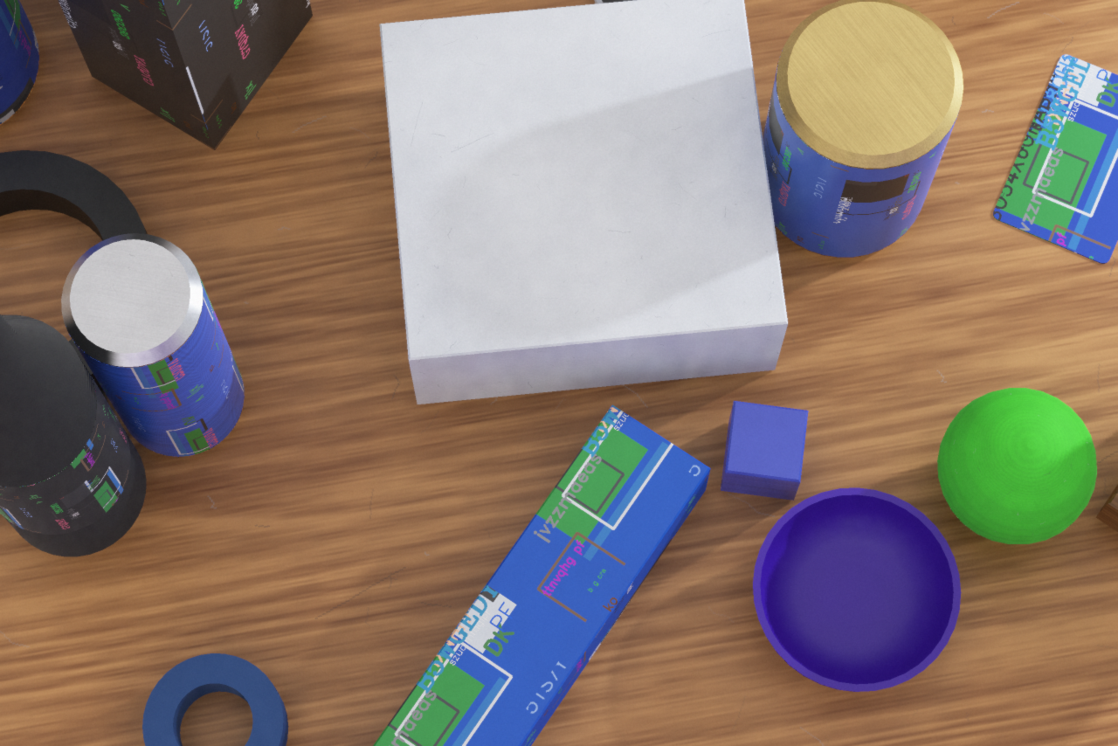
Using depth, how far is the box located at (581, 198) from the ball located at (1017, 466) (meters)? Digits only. 0.206
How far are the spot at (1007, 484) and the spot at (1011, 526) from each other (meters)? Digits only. 0.020
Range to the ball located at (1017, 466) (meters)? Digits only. 0.961
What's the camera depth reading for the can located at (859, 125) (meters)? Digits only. 0.953
